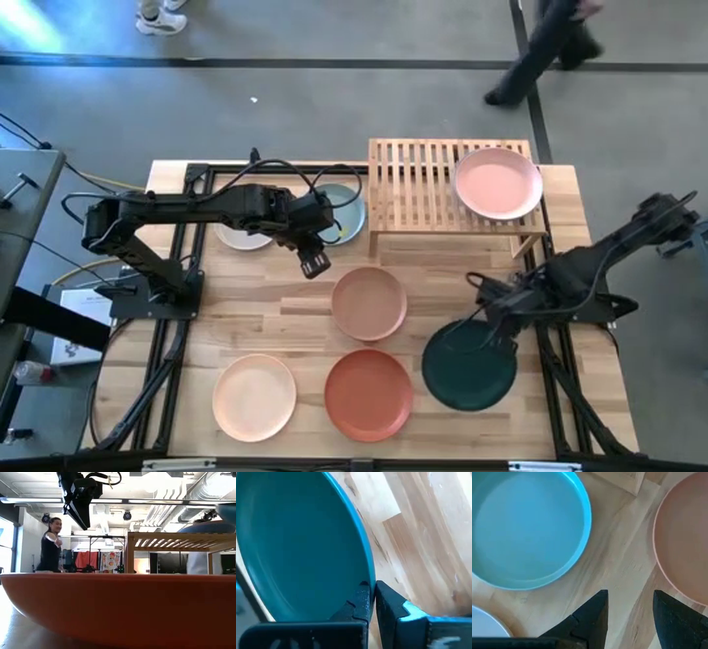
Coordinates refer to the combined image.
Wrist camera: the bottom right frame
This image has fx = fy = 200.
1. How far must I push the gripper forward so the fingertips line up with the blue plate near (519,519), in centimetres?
18.4 cm
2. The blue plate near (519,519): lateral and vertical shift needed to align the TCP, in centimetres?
14.5 cm to the left / 2.1 cm up
